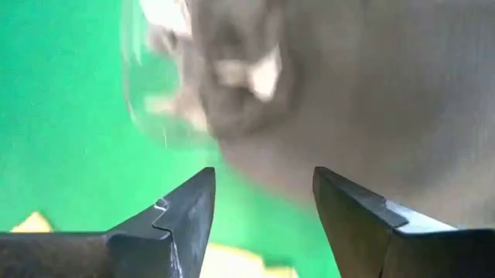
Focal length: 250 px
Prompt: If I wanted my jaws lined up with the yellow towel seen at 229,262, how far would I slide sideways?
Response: 1.2 in left

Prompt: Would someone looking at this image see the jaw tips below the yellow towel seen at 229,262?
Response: no

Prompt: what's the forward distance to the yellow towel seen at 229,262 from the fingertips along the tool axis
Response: 3.9 in

